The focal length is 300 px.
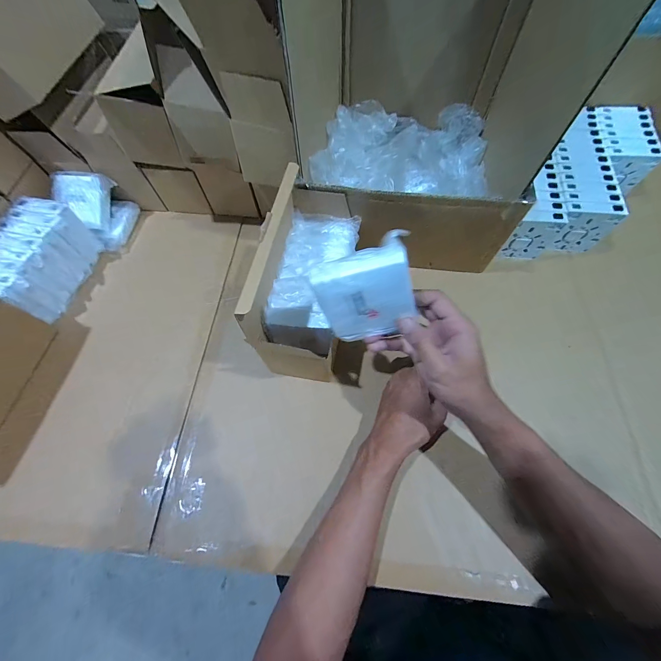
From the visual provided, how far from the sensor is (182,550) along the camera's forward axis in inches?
13.72

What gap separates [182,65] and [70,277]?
1.206 ft

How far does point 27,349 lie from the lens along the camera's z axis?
1.463 ft

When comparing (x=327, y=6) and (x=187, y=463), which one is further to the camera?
(x=327, y=6)

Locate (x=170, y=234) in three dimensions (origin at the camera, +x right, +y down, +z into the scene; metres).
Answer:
(-0.302, -0.181, 0.567)

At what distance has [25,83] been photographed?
0.391 metres

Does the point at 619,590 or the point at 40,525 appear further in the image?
the point at 40,525

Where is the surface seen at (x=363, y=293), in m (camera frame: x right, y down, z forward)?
(0.030, -0.034, 0.276)

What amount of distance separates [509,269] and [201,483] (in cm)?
57.8

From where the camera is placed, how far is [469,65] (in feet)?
1.604

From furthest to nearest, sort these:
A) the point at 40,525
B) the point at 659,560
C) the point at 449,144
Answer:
the point at 449,144 > the point at 40,525 > the point at 659,560

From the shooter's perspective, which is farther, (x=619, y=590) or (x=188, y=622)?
(x=188, y=622)

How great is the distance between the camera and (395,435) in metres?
0.349

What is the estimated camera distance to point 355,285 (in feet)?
0.884

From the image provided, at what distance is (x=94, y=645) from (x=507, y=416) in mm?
1375

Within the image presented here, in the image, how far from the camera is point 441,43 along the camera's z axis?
47.4 cm

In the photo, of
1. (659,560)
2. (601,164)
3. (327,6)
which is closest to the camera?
(659,560)

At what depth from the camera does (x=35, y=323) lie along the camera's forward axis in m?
0.453

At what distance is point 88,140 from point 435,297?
0.581 m

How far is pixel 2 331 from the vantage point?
412mm

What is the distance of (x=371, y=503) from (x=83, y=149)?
2.204 feet

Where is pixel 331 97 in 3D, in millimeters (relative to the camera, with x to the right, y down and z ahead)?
(2, -411, 529)

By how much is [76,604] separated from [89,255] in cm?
114.5
